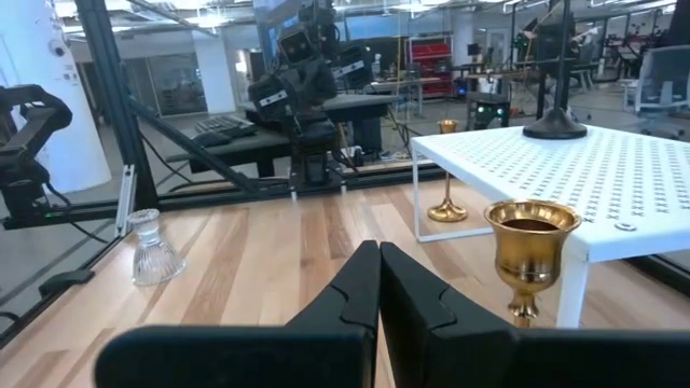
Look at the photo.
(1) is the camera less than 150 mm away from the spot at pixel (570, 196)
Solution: no
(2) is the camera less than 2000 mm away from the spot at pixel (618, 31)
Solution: no
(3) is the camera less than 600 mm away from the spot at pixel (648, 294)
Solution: yes
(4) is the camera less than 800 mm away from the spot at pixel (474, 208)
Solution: yes
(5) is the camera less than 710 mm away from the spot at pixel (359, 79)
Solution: yes
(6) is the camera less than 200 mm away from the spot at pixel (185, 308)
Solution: no
